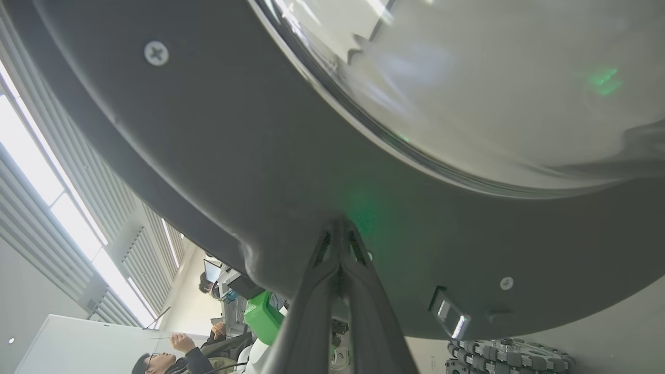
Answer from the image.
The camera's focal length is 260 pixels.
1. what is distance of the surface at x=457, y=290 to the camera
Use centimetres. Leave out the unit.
12.5
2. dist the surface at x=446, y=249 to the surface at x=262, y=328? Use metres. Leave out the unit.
0.177
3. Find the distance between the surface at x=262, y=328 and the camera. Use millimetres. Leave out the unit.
218
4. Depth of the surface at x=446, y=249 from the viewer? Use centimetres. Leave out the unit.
11.9
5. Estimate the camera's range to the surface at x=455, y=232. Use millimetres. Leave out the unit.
119
